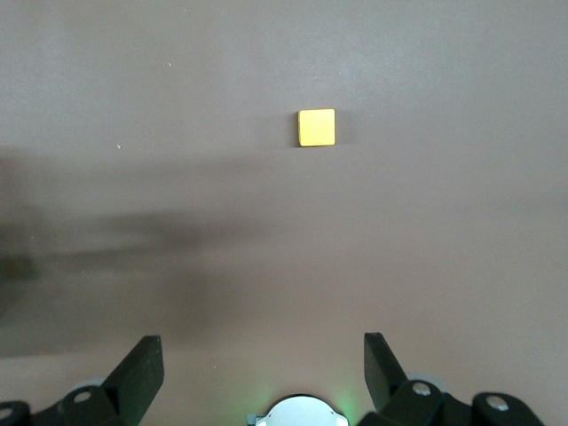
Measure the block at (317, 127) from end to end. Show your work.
Physical span ≈ 5.1 cm
Edges: (298, 128), (334, 127)
Span in the image = sqrt((334 - 298)^2 + (128 - 127)^2) = 36 px
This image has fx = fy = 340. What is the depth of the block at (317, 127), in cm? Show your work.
Distance from the camera = focal length * physical span / span in the image = 340 * 5.1 / 36 = 48.2 cm
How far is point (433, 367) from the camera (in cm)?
66.0
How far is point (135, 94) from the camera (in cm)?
51.5
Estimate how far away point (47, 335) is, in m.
0.638
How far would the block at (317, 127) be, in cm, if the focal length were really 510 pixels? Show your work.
Distance from the camera = focal length * physical span / span in the image = 510 * 5.1 / 36 = 72.2 cm
